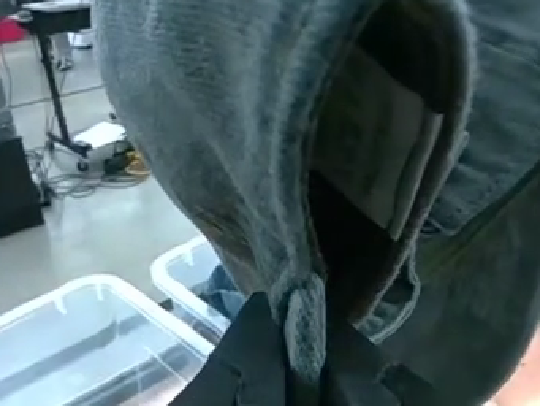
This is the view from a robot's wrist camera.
viewer distance to pixel x=0, y=167: 101.9 in
true distance pixel x=268, y=230 to pixel x=0, y=167: 112.7 in
pixel x=157, y=225 depth from viewpoint: 109.5 in
pixel x=255, y=333 distance from viewpoint: 3.3 in
depth at pixel x=295, y=287: 3.4 in
